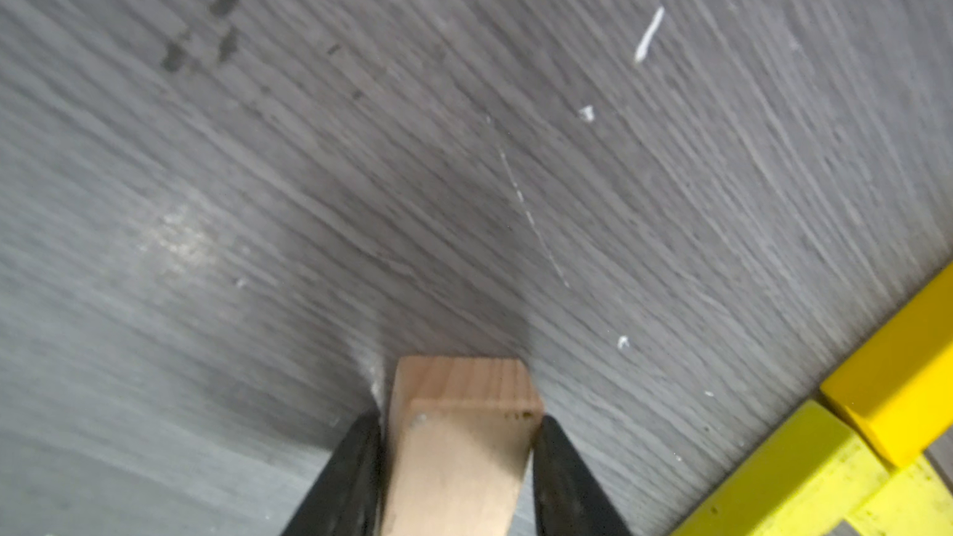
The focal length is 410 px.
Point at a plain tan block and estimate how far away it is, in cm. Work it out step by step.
Pixel: (454, 500)
Edge pixels: (384, 466), (520, 489)
Apparent size = √((520 - 384)² + (489 - 466)²) = 138 px
Actual size ≈ 2.9 cm
Depth = focal length · actual size / apparent size = 410 · 2.9 / 138 = 8.6 cm
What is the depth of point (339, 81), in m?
0.071
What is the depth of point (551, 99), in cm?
8.0
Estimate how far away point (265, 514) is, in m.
0.096
